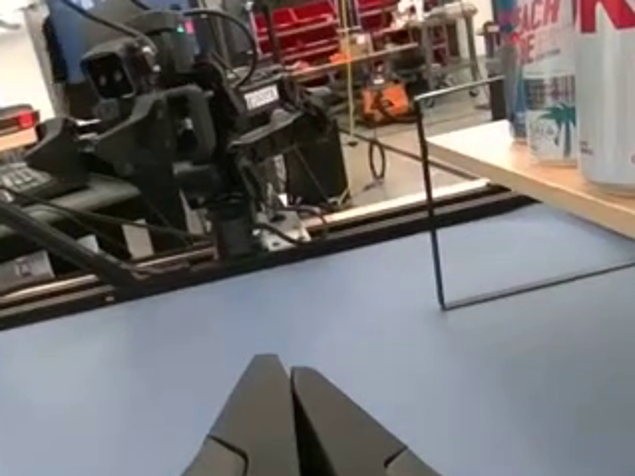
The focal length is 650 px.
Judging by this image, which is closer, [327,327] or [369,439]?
[369,439]

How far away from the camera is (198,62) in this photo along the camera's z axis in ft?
2.101

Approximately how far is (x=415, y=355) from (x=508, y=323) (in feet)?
0.274

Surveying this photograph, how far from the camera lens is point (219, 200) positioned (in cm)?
76.9

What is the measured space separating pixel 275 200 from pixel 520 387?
0.435m

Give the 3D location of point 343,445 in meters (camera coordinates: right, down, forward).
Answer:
(0.003, 0.025, 0.076)

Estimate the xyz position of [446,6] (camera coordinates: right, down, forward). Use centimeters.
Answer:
(89.0, -162.5, 487.2)

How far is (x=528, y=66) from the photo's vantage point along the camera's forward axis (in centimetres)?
37.2

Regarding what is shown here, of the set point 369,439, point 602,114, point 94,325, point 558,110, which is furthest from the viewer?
point 94,325

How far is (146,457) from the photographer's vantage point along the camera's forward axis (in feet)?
1.415

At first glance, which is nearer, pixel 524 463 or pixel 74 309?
pixel 524 463

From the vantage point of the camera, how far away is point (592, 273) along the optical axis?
23.74 inches

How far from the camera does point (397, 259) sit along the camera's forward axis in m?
0.729

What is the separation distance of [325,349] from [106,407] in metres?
0.190

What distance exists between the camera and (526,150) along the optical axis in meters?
0.428

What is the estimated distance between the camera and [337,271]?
72.8 centimetres

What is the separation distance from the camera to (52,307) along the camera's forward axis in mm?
757

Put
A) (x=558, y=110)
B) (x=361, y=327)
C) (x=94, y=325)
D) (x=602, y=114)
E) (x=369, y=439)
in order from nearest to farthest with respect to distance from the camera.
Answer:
(x=369, y=439), (x=602, y=114), (x=558, y=110), (x=361, y=327), (x=94, y=325)

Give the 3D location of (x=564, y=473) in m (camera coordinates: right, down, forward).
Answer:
(0.131, 0.127, 0.359)

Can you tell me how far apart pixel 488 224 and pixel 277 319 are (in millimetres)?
301

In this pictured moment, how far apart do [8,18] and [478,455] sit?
182.64 inches

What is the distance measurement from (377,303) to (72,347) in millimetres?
320

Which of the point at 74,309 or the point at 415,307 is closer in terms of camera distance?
the point at 415,307
